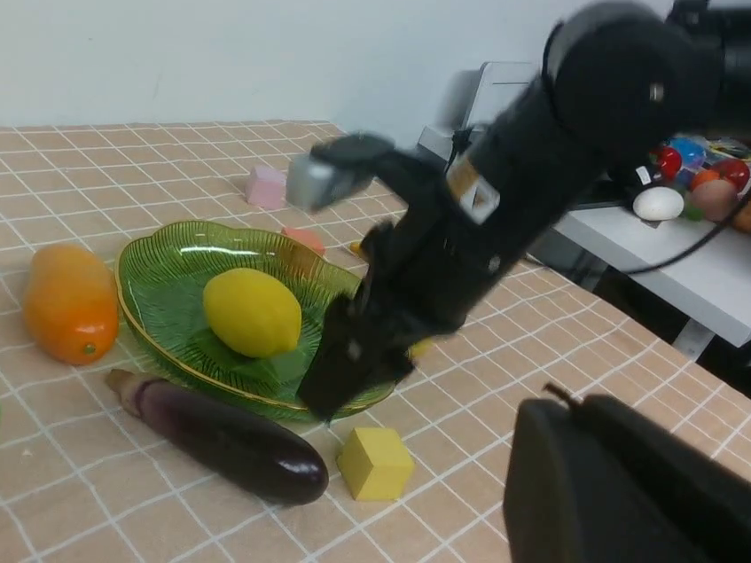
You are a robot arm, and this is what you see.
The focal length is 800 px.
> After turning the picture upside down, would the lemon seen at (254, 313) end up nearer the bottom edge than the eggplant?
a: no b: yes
b: yes
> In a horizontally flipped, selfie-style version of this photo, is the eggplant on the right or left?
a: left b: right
b: right
